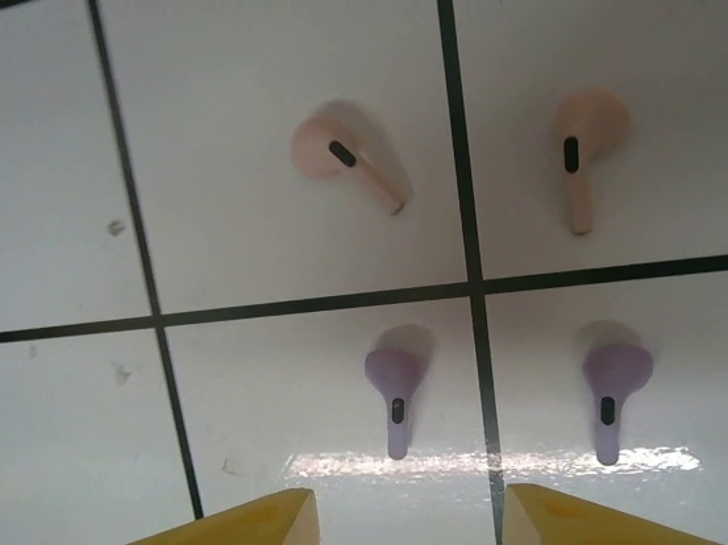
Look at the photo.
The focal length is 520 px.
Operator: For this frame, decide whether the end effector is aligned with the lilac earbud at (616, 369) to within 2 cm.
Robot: nope
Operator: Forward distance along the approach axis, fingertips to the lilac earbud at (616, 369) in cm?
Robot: 4.2 cm
